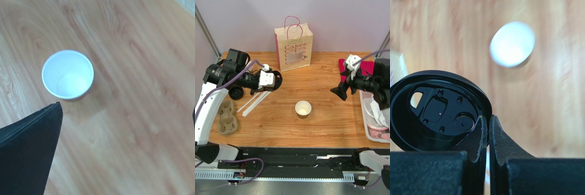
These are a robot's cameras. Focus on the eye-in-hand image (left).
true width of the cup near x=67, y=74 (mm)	88
